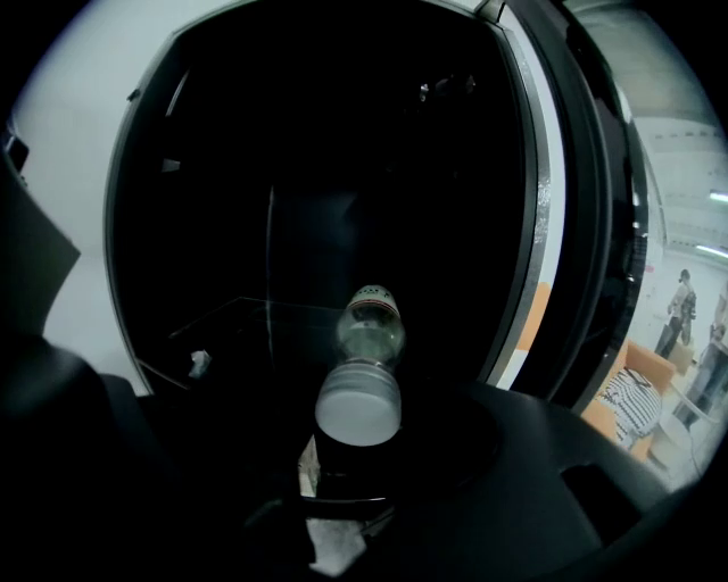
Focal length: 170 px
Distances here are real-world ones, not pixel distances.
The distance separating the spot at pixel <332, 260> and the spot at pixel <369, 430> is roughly 32 cm.
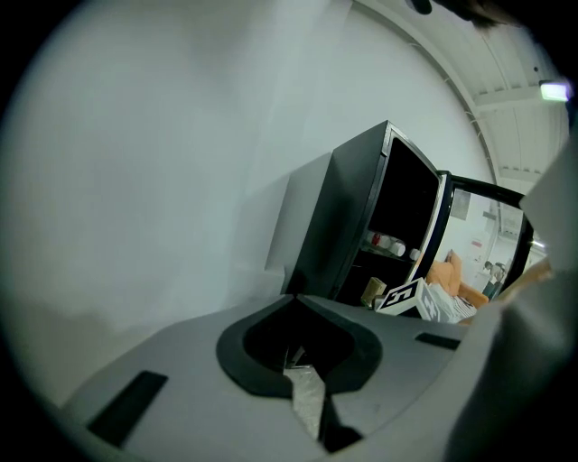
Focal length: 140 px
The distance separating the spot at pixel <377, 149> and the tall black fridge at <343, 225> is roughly 24 cm.
